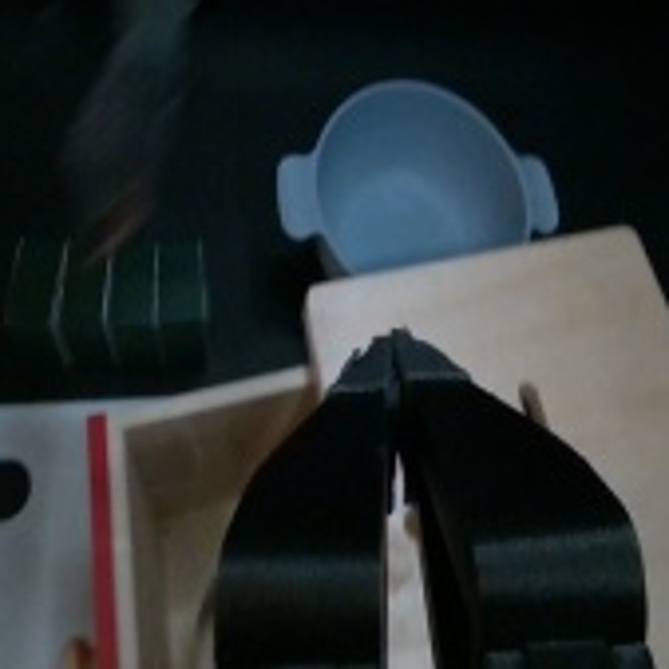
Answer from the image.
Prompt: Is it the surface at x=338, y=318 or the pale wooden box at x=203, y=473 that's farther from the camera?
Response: The more distant is the pale wooden box at x=203, y=473.

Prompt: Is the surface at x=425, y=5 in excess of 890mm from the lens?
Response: no

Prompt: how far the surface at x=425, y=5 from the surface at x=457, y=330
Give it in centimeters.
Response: The distance is about 31.0cm.

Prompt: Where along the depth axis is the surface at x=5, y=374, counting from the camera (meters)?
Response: The surface at x=5, y=374 sits about 0.313m away.

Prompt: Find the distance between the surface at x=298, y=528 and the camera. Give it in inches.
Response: Looks like 3.0in.

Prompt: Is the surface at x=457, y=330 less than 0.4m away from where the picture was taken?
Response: yes

